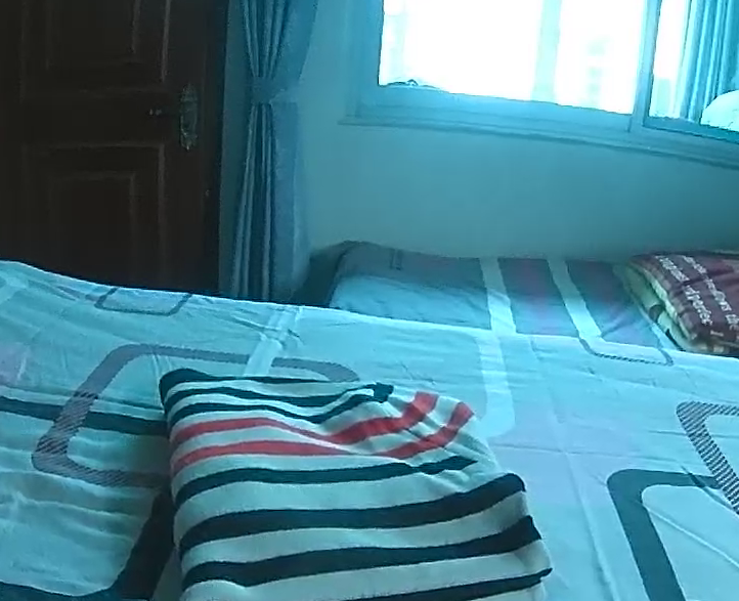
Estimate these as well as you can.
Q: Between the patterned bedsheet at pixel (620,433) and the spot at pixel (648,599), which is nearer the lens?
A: spot at pixel (648,599)
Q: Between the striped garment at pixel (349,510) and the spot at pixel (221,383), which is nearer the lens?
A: striped garment at pixel (349,510)
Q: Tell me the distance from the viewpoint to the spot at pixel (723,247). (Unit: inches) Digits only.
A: 89
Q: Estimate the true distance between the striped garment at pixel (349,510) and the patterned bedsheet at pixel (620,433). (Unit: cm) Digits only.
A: 31
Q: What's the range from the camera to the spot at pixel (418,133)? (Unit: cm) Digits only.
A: 222
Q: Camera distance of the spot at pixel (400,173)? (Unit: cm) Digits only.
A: 225
